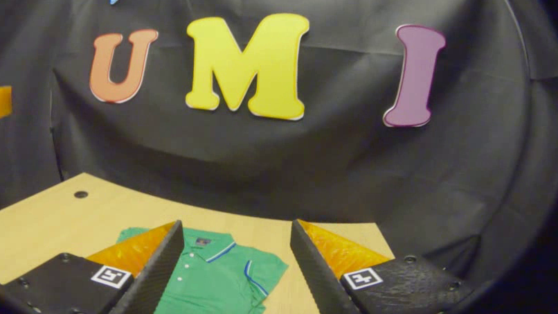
The z-distance from the camera to point column 303, row 186 is 24.9 inches.
Seen from the camera, of point column 205, row 115 and point column 241, row 272 the further one is point column 205, row 115.
Measured from the camera, point column 129, row 64 is 22.1 inches away.
In camera coordinates, point column 77, row 255 has a depth of 12.4 inches.
Depth comparison of point column 417, row 91 and point column 194, row 67: the farther is point column 194, row 67.
The distance separating point column 241, row 272 and point column 417, row 91 is roughly 24.2 inches.
